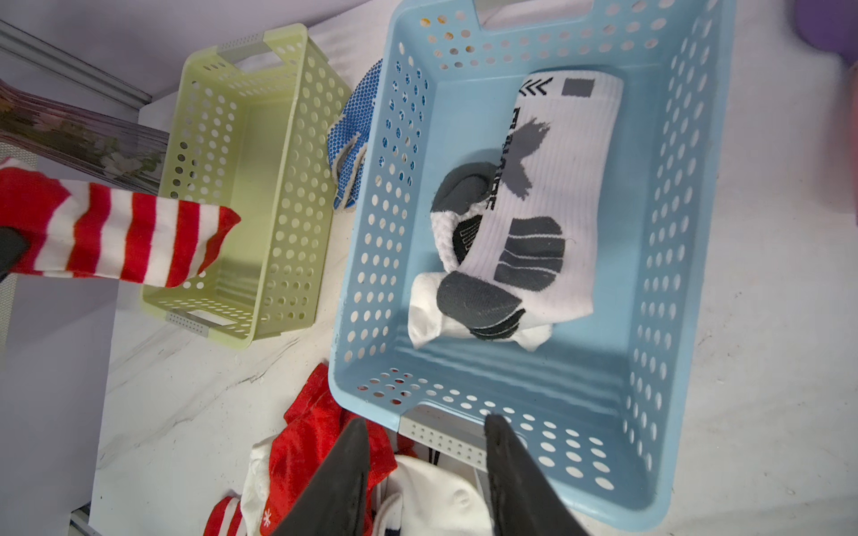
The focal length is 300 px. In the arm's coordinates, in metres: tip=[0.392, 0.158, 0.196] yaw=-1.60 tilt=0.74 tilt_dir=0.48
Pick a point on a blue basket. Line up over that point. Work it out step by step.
Blue basket: pixel (372, 233)
Going straight down, the gripper lands at: (511, 361)
Gap right in the picture ≈ -0.096 m
Gap up in the picture ≈ 0.096 m
Picture right, in the arm's axes = (cos(yaw), sin(yaw)) = (cos(-1.60), sin(-1.60)) = (-0.029, -1.000)
Picture up, in the arm's axes = (-sin(yaw), cos(yaw)) = (1.000, -0.029)
Move = gap right × picture right + gap up × picture up = -0.096 × (-0.029, -1.000) + 0.096 × (1.000, -0.029) = (0.099, 0.093) m
Goal = tip + move = (0.392, 0.158) + (0.099, 0.093) = (0.491, 0.251) m
Length of the move = √(0.099² + 0.093²) = 0.136 m
Already lined up (within 0.02 m)? 0.136 ≥ 0.02, so no
